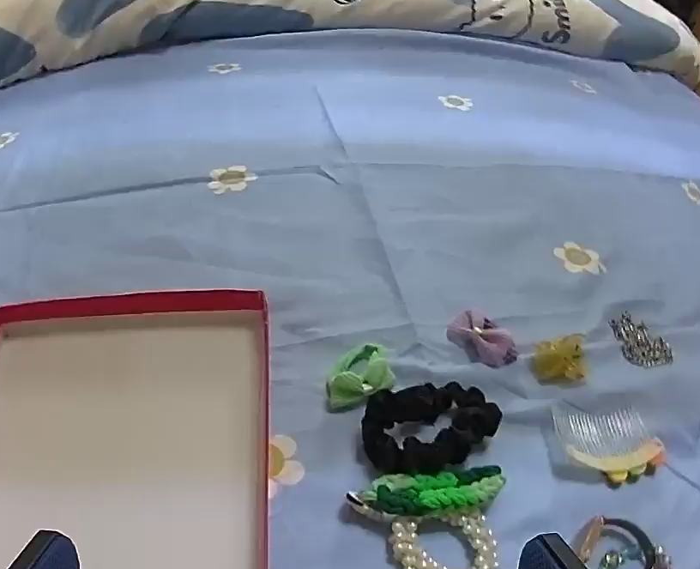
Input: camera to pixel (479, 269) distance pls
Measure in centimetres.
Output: About 42.6 centimetres.
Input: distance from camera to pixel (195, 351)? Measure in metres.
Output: About 0.343 metres from the camera.
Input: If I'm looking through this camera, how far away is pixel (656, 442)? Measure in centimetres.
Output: Maybe 30.3 centimetres.
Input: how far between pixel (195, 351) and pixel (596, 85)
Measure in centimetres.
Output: 84.5 centimetres or so.
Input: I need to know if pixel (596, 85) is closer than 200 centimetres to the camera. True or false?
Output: true
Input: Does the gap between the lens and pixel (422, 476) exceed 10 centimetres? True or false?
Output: true
